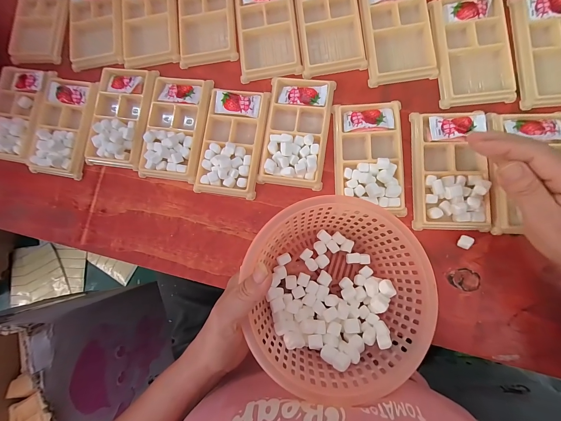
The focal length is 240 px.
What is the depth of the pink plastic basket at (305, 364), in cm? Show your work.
Edge pixels: (338, 195), (338, 406)
True size ≈ 20.8 cm
Apparent size = 406 - 195 = 211 px
Distance = focal length * true size / apparent size = 240 * 20.8 / 211 = 23.7 cm
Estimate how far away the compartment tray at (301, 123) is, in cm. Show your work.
Edge pixels: (303, 78), (287, 186)
True size ≈ 13.0 cm
Apparent size = sqrt((303 - 287)^2 + (186 - 78)^2) = 109 px
Distance = focal length * true size / apparent size = 240 * 13.0 / 109 = 28.6 cm
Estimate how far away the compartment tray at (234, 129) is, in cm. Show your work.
Edge pixels: (238, 90), (222, 195)
True size ≈ 13.1 cm
Apparent size = sqrt((238 - 222)^2 + (195 - 90)^2) = 106 px
Distance = focal length * true size / apparent size = 240 * 13.1 / 106 = 29.7 cm
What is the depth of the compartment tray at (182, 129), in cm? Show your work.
Edge pixels: (184, 79), (164, 178)
True size ≈ 13.1 cm
Apparent size = sqrt((184 - 164)^2 + (178 - 79)^2) = 101 px
Distance = focal length * true size / apparent size = 240 * 13.1 / 101 = 31.1 cm
